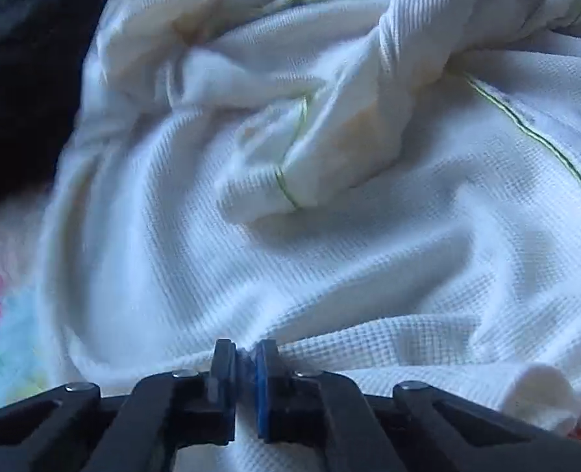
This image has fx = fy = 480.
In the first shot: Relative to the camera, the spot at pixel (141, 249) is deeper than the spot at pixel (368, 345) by seventy-seven millimetres.
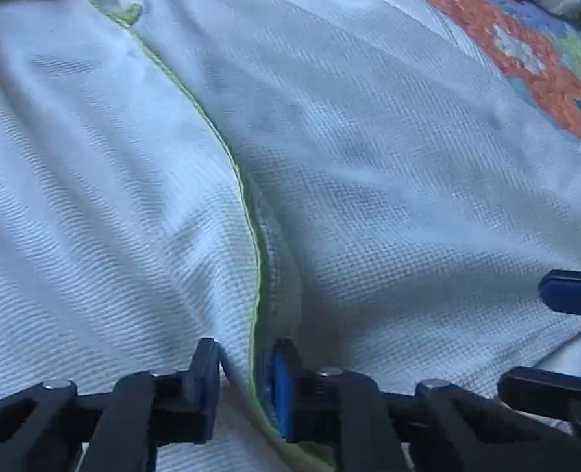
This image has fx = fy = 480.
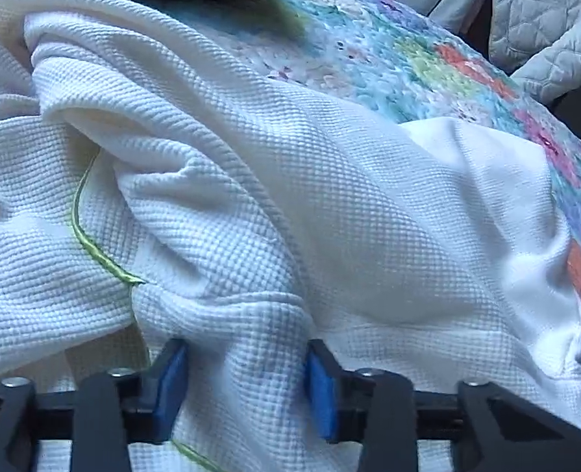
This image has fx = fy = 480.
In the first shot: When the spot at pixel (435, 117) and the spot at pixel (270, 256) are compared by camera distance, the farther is the spot at pixel (435, 117).
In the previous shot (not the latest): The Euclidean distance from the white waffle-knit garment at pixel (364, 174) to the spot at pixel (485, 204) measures sixty-four millimetres.
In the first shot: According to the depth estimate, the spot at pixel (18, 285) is two hundred sixty-eight millimetres from the camera.
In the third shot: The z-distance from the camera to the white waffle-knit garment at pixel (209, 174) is one hundred fifty-four millimetres.
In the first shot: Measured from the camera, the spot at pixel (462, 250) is one hundred eighty-nine millimetres away.
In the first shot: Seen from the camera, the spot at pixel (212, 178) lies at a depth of two hundred seventy-one millimetres.
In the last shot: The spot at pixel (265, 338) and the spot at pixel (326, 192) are sixty millimetres apart.
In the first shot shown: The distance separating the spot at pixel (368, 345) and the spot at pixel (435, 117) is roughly one hundred fifty-one millimetres.
